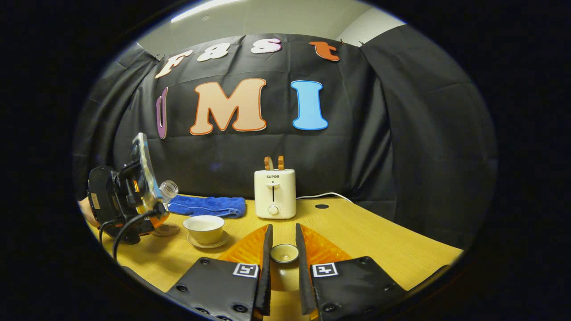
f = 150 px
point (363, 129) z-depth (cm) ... 63.8
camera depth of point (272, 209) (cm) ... 40.6
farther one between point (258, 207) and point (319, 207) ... point (319, 207)
